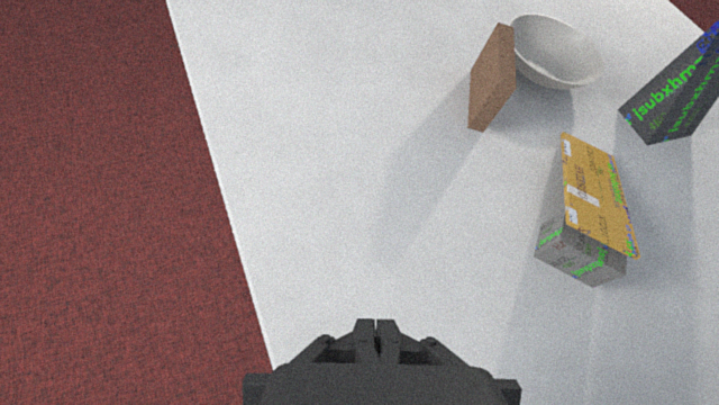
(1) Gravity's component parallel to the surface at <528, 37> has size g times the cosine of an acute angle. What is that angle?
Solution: 50 degrees.
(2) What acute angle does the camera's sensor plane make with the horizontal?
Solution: 31 degrees.
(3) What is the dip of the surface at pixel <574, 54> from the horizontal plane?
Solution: 47 degrees.
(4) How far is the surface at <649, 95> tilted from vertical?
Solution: 0 degrees.
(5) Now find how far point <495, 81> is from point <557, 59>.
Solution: 0.198 meters.
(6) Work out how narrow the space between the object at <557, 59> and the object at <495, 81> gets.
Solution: 0.022 meters.
